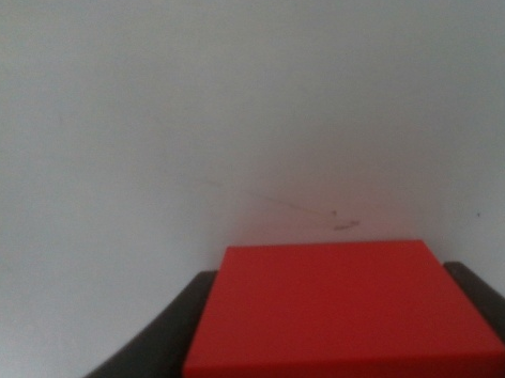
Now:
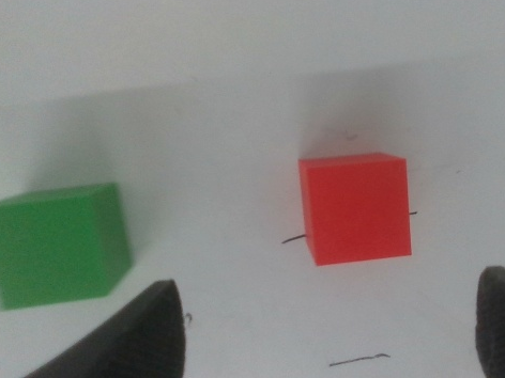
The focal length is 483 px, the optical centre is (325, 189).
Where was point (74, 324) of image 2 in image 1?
out of view
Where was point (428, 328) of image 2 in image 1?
out of view
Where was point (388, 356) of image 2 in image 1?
out of view
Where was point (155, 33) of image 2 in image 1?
out of view
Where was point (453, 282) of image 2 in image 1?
out of view
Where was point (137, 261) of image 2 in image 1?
out of view
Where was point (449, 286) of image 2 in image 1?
out of view
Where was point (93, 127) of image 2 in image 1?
out of view
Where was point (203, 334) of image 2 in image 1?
out of view
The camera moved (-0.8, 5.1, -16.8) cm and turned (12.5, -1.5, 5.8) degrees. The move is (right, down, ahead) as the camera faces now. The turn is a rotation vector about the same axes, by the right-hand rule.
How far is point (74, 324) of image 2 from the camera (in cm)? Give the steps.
Same point in image 1: out of view, so can't triangulate
Depth by eye ≈ 26.7 cm
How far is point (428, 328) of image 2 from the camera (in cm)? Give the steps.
Same point in image 1: out of view, so can't triangulate
Depth by eye ≈ 29.3 cm
